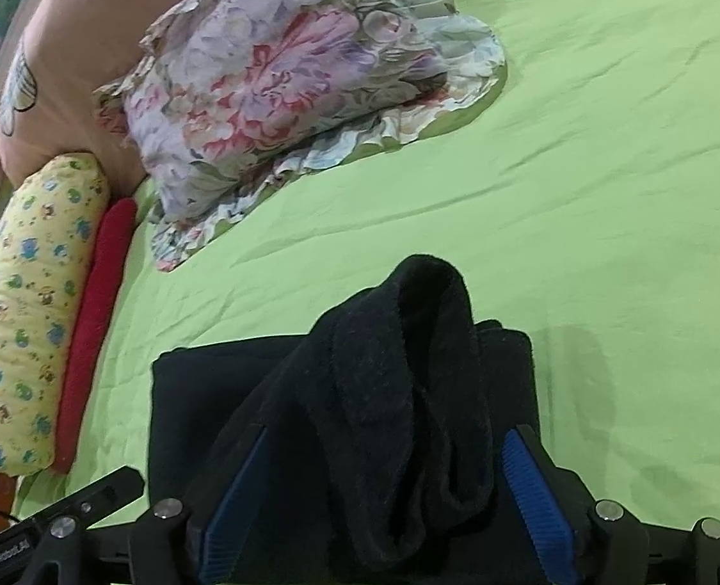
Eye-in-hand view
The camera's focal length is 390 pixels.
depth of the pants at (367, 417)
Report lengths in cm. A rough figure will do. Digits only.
13
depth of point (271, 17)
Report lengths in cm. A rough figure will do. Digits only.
28
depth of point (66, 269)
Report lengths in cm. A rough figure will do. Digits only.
49
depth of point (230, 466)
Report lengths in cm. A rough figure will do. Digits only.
9
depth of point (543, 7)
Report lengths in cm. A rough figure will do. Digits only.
25
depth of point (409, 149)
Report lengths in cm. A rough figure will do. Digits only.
30
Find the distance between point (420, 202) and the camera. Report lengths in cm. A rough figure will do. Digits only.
27
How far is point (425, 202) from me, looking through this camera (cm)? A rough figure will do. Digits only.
27
